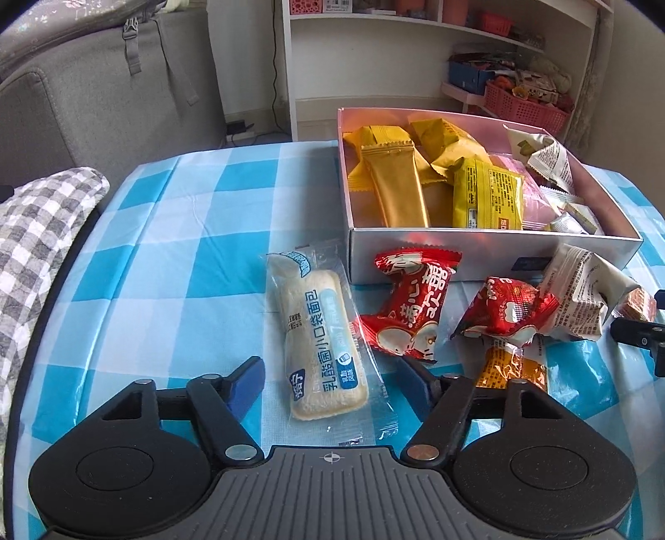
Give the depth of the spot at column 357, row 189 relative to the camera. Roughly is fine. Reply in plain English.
23 centimetres from the camera.
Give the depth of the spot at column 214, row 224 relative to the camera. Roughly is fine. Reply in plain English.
23 centimetres from the camera.
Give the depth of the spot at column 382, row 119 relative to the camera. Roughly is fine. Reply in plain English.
29 centimetres from the camera.
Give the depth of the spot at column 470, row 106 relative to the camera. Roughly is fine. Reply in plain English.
101 centimetres from the camera.
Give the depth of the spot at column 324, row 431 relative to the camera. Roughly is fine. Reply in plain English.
14 centimetres from the camera.
